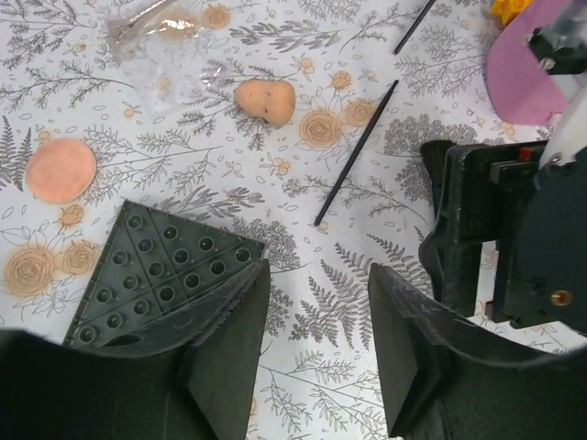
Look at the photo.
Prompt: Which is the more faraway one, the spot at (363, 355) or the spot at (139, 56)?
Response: The spot at (139, 56)

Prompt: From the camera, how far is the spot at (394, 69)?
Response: 0.381 m

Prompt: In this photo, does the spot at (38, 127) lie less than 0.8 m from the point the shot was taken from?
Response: Yes

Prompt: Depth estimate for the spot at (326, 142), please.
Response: 0.365 m

